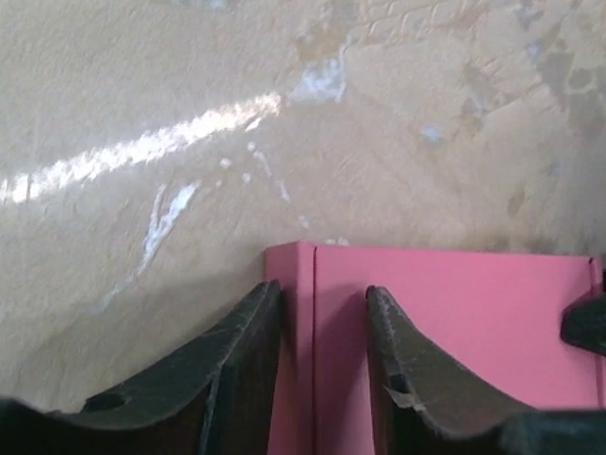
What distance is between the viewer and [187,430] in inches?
2.61

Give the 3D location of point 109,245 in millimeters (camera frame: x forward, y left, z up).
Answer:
(149, 52, -5)

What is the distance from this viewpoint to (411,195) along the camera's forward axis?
19.2cm

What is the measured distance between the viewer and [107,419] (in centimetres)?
6.5

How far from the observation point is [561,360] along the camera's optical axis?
0.589 feet

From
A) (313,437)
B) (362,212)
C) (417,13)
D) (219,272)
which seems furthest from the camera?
(417,13)

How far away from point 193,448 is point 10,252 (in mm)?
96

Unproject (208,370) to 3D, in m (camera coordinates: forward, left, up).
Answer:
(0.090, 0.015, -0.023)

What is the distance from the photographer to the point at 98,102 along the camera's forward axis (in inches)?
5.95

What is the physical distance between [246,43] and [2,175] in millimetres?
80

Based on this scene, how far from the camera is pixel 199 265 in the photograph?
0.518ft

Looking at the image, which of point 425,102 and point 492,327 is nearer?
point 492,327

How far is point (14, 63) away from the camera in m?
0.14

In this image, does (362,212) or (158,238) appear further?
(362,212)

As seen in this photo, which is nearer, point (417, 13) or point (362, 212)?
point (362, 212)

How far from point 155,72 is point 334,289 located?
81 mm

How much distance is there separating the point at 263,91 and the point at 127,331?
8.2cm

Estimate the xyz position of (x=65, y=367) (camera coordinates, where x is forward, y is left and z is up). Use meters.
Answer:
(0.141, 0.060, -0.035)

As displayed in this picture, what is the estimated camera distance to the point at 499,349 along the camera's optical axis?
0.17 m

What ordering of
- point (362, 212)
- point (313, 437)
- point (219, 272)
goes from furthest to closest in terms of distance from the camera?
point (362, 212), point (219, 272), point (313, 437)

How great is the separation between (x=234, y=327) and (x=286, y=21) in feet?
0.37

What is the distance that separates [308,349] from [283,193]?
0.05 m

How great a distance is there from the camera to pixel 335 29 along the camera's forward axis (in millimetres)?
186
